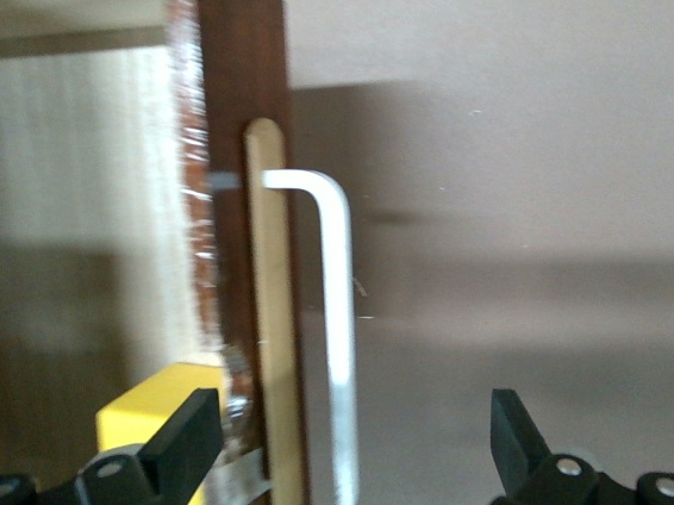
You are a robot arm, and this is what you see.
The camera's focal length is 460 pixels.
Input: How far left/right, up/down and in/out from the fingertips is the white U-shaped bar handle? Answer in centimetres.
Output: left: 1.2 centimetres, up: 7.5 centimetres and forward: 1.2 centimetres
